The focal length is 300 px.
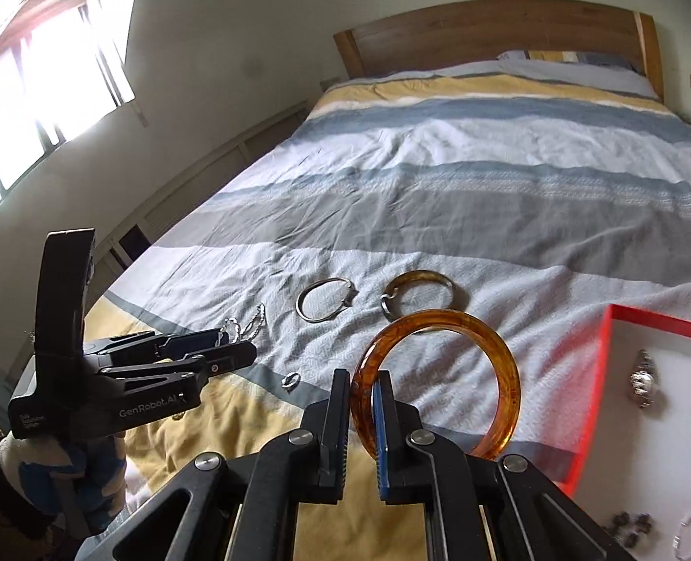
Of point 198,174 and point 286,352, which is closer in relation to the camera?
point 286,352

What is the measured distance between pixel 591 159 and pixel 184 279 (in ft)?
2.545

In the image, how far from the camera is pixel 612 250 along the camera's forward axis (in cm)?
22.8

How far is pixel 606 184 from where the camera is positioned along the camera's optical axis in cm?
30.6

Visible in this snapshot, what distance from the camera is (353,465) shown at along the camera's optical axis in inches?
7.39

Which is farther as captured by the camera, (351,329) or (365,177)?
(365,177)

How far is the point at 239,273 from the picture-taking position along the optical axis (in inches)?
17.54

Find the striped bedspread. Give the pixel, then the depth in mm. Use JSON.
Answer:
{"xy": [452, 203], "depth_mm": 393}

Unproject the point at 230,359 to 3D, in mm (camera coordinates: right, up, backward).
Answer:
(-78, -52, -190)

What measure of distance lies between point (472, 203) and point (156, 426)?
1.618 feet

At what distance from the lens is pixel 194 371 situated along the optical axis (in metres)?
0.156

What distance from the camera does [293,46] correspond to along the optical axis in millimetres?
1607

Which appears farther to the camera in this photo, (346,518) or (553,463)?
(346,518)

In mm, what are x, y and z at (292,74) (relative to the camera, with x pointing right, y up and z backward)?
(-399, 1494, -1784)

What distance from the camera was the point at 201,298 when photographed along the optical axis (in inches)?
17.11

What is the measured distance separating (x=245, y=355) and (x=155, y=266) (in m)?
0.590

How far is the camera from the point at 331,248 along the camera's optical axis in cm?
40.8

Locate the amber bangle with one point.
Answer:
(506, 359)

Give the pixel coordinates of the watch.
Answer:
(644, 383)

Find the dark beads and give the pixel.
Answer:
(631, 525)

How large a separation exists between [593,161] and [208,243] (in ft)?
2.511

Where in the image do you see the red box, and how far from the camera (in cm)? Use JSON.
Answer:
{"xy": [604, 354], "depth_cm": 14.5}
